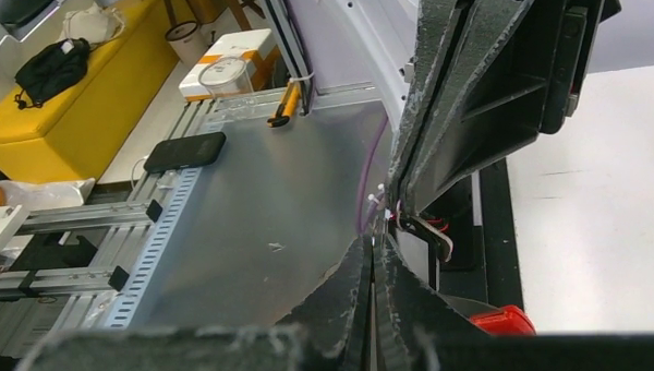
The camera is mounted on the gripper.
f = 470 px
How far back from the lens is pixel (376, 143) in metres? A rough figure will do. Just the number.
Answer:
0.7
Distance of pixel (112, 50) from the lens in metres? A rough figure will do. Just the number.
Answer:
2.5
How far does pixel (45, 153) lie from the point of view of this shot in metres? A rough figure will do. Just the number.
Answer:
2.2
